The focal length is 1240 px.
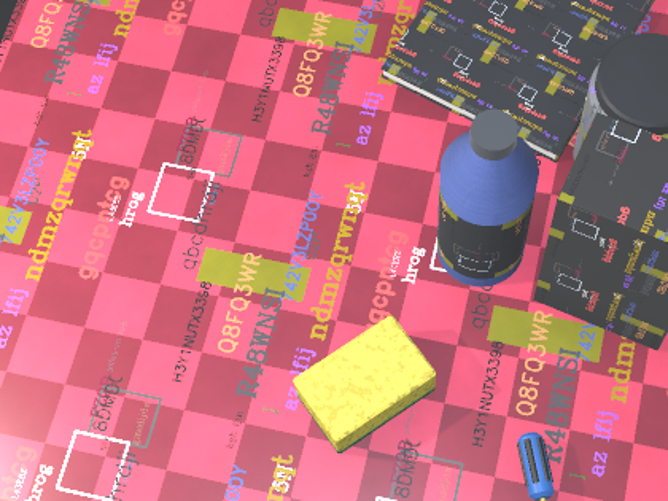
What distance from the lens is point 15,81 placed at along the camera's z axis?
1027mm

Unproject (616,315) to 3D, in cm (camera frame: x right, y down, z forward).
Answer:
(20.2, 4.6, 87.7)

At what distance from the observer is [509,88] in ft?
3.228

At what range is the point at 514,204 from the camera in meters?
0.815

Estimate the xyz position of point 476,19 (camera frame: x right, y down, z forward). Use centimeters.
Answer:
(11.6, -18.7, 101.2)

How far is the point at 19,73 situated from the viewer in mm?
1030

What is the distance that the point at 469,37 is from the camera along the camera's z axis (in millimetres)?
1006

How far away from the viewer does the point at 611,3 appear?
39.81 inches

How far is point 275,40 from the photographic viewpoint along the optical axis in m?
1.030

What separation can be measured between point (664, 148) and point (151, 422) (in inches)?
16.05

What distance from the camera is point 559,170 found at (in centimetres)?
96.4

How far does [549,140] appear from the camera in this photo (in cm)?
96.2

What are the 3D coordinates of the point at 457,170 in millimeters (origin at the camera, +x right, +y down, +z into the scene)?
(81, -52, 813)
